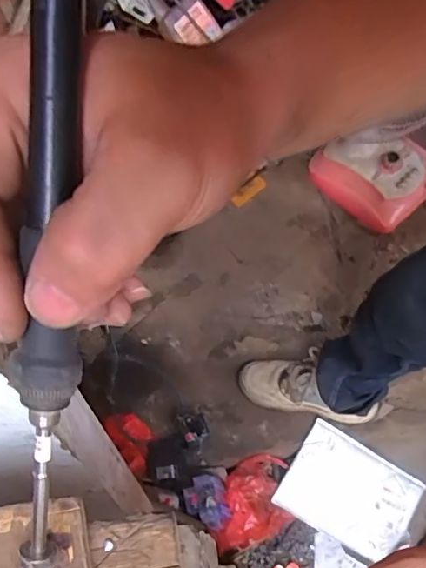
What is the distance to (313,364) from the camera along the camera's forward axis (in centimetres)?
97.1

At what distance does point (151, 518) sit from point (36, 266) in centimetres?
13.1

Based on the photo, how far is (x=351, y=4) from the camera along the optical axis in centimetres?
24.4

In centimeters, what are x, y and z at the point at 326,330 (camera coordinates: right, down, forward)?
(25.8, 12.1, 115.2)

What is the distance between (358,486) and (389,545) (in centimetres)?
13.0

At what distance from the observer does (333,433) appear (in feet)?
3.23

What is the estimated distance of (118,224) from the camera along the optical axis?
14.5cm

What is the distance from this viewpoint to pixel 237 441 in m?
1.02

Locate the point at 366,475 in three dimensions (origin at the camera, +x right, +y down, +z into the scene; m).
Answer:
(0.318, 0.398, 0.973)

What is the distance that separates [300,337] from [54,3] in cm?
102.6

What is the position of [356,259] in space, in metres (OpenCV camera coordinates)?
(0.336, -0.033, 1.238)

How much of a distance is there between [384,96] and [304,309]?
92.6 cm

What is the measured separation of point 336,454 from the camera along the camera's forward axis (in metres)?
0.98

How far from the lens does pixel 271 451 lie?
98.0 centimetres

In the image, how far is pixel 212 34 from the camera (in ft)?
4.62

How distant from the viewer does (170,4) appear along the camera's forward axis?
1.40m
